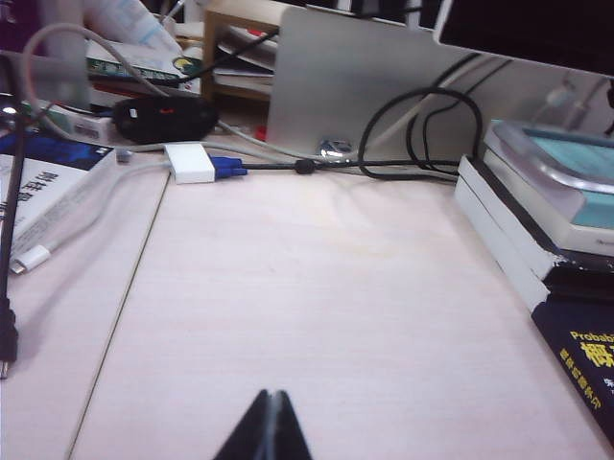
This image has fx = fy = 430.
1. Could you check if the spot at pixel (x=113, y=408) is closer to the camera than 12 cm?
no
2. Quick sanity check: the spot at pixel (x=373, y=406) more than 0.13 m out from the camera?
yes
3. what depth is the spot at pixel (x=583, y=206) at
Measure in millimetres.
352 mm
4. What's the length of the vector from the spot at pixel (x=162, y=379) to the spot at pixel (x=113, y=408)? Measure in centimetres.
2.8 cm
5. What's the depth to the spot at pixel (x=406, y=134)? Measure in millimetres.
527 mm
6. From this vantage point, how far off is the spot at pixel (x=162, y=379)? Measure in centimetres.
24.7 cm
